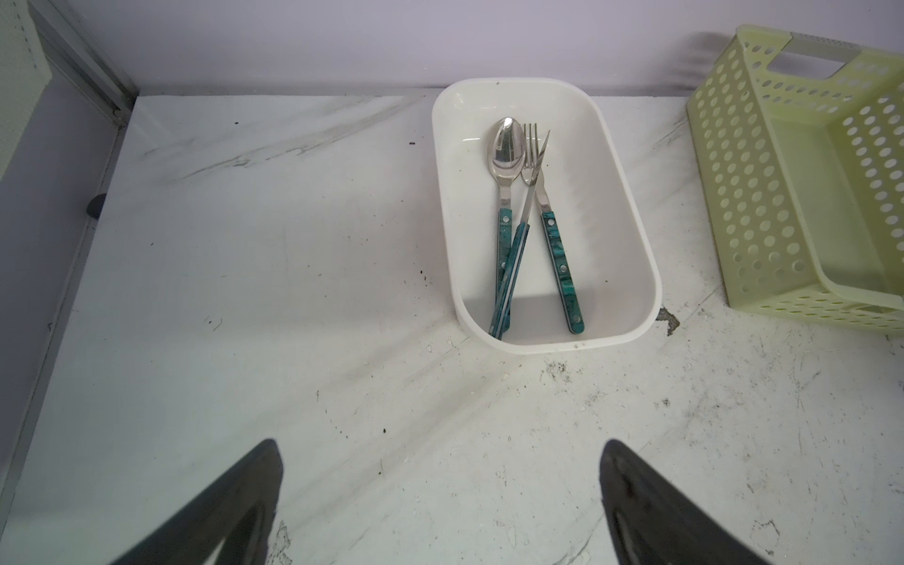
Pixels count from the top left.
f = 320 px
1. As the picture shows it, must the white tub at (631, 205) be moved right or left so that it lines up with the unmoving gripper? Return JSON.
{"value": "left"}
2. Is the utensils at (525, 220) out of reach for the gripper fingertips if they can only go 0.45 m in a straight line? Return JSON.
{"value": false}
